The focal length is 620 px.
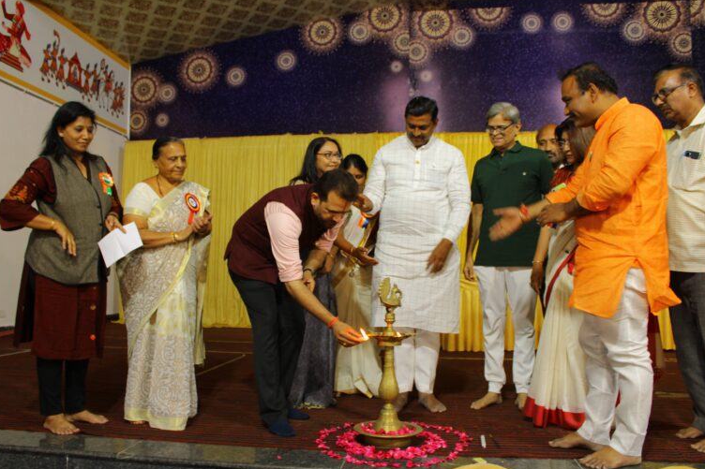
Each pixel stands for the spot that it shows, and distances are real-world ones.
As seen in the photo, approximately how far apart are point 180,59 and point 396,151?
5785 mm

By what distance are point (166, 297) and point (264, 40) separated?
588cm

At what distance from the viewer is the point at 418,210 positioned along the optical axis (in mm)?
3388

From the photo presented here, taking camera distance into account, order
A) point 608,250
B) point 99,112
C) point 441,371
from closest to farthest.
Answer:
point 608,250, point 441,371, point 99,112

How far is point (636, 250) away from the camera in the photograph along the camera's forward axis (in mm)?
2243

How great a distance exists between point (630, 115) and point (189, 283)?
2135 mm

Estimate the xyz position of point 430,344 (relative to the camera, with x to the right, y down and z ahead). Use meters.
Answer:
(0.43, 0.61, 3.41)

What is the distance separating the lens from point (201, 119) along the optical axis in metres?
8.28

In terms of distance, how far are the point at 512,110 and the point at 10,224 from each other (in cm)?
264

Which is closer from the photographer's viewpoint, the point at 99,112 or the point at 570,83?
the point at 570,83

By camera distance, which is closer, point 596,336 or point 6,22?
point 596,336

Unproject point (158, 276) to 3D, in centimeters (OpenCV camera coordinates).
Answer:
(-95, 21, 304)

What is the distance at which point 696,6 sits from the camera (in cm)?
698

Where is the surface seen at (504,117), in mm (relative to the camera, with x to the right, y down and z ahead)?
(866, -666, 3532)

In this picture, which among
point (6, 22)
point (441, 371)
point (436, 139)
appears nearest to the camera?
point (436, 139)

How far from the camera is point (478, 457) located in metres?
2.48

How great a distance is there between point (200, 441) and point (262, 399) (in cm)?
33

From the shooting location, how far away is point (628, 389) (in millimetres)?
2266

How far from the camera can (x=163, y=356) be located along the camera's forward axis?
2.96 metres

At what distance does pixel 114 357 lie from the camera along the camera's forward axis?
5.06m

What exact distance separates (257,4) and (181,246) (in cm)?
527

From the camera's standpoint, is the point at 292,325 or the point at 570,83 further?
the point at 292,325

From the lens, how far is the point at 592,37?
282 inches
